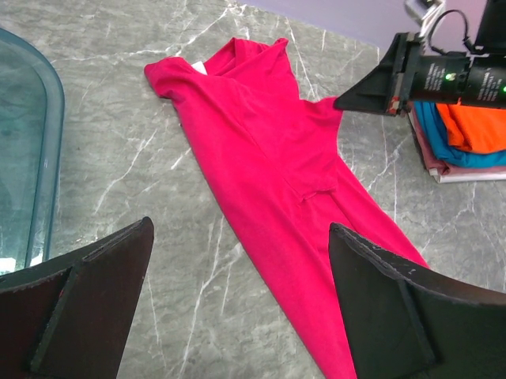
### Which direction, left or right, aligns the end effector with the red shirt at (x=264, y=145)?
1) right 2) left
1) right

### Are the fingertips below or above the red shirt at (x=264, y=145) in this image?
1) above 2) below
2) below

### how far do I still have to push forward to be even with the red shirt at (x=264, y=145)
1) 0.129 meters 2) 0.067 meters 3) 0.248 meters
3) 0.248 meters

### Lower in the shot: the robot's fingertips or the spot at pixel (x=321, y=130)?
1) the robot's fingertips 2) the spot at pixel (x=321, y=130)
1) the robot's fingertips

